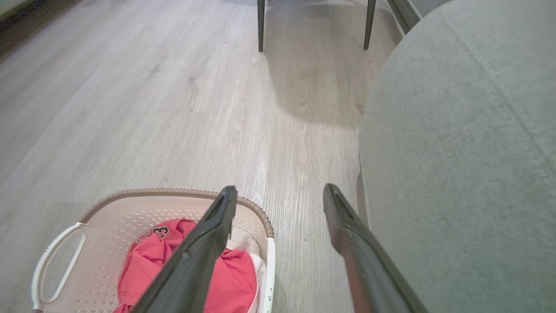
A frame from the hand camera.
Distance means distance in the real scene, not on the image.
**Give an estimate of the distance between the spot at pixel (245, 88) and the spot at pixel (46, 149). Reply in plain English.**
The distance is about 61.5 cm.

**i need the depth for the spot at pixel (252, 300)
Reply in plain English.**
30.3 cm or so.

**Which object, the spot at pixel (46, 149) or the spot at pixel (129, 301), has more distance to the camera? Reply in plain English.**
The spot at pixel (46, 149) is deeper.

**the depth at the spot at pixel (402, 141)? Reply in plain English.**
Depth: 23.8 cm.

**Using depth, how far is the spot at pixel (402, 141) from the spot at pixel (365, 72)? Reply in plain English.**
They're about 53.8 cm apart.

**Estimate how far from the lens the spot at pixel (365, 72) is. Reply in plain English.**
Roughly 69.0 cm.

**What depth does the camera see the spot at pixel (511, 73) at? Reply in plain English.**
15.5 cm.

